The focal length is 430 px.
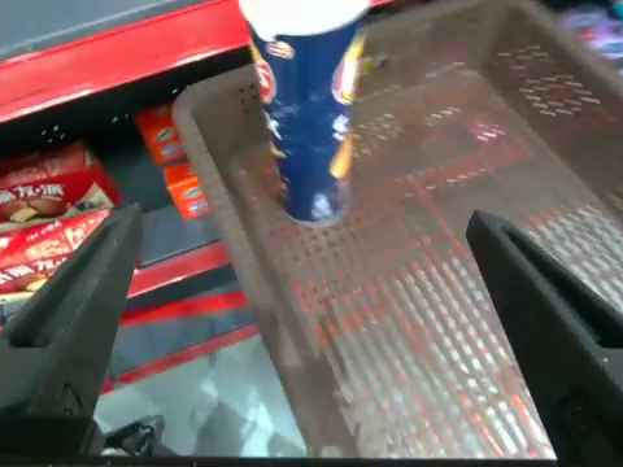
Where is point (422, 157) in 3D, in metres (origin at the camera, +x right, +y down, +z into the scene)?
(0.112, -0.077, 0.441)

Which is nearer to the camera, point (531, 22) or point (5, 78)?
point (5, 78)

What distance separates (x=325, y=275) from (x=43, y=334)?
1.051ft

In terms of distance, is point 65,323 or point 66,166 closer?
point 65,323

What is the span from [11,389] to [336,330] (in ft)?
1.060

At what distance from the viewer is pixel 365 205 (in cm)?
42.1

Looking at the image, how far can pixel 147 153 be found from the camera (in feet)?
2.362

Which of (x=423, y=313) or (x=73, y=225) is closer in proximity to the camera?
(x=423, y=313)

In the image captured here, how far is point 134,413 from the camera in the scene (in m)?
1.076

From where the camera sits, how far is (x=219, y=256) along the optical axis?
66.2 cm

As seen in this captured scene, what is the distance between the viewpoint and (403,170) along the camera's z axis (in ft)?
1.430

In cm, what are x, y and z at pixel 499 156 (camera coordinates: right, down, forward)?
(18.8, -7.7, 44.1)

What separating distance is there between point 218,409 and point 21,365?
113.7 cm

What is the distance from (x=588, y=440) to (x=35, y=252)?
0.649 m

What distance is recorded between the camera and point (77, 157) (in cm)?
62.4

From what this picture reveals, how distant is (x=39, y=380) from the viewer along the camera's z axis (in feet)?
0.215

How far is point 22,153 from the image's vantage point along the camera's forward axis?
0.621 meters
